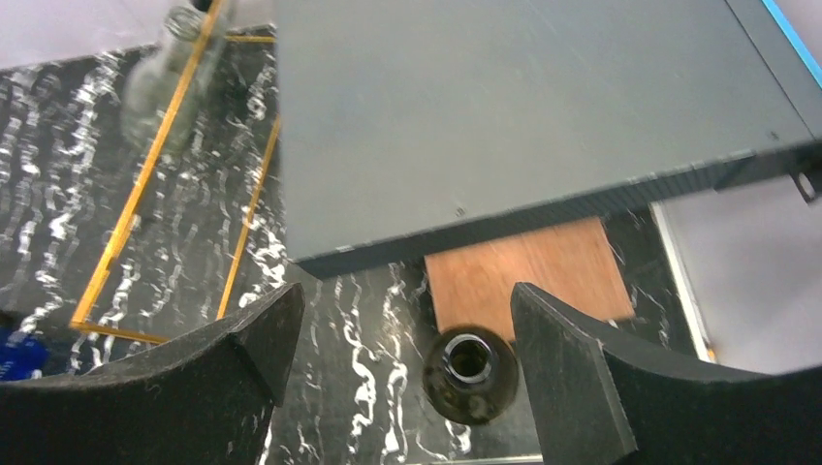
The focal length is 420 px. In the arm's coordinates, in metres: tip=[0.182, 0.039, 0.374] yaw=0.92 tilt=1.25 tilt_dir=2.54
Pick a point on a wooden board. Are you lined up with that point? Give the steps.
Wooden board: pixel (557, 257)
Spot straight below the gripper: (448, 367)
Gap right in the image: about 0.137 m
Gap up in the image: about 0.125 m
Image right, in the arm's axes = (cos(yaw), sin(yaw)) = (cos(0.92), sin(0.92)) = (0.606, 0.796)
Image up, in the arm's axes = (-sin(yaw), cos(yaw)) = (-0.796, 0.606)
Move = gap right * image right + gap up * image up = 0.137 * (0.606, 0.796) + 0.125 * (-0.796, 0.606) = (-0.016, 0.185) m
Goal = tip + move = (0.182, 0.039) + (-0.016, 0.185) = (0.166, 0.224) m
Length of the move = sqrt((-0.016)^2 + 0.185^2) = 0.186 m
Lined up (within 0.02 m)? 0.186 >= 0.02, so no
